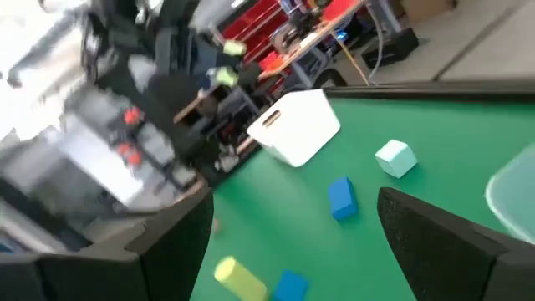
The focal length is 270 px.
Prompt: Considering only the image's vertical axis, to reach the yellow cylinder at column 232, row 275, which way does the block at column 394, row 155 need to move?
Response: down

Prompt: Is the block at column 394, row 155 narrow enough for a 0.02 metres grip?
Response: no

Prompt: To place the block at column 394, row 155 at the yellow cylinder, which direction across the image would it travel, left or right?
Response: left

